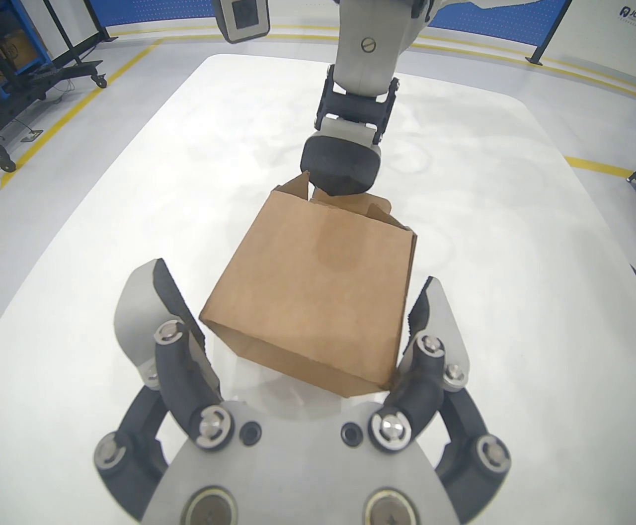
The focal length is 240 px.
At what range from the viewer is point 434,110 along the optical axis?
1.161ft

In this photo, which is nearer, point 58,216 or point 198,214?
point 198,214

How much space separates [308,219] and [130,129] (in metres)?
1.85

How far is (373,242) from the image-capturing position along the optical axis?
115 mm

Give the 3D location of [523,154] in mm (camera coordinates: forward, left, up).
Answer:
(309, -305, 156)

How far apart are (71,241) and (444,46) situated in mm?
3230

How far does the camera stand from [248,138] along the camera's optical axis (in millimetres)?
291

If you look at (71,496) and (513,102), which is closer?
(71,496)

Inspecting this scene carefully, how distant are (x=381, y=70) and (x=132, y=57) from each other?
121.38 inches

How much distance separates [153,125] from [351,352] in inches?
14.76

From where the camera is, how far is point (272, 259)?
108 millimetres

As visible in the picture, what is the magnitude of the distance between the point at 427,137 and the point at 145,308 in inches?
14.64

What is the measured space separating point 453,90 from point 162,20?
3379 mm

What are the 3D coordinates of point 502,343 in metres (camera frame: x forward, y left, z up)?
(0.175, -0.153, -0.059)

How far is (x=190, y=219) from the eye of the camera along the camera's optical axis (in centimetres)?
22.3

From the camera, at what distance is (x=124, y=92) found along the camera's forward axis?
164.9 cm

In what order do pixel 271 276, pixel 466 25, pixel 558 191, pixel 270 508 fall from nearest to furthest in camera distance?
pixel 270 508, pixel 271 276, pixel 558 191, pixel 466 25

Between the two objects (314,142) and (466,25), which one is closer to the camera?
(314,142)

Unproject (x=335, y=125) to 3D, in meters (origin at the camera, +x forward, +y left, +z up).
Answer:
(0.162, -0.021, 0.098)

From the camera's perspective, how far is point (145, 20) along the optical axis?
2.23 metres

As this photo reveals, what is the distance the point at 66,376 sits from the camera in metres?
0.15

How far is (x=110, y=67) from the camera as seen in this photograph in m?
1.92

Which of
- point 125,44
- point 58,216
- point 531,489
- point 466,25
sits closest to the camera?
point 531,489
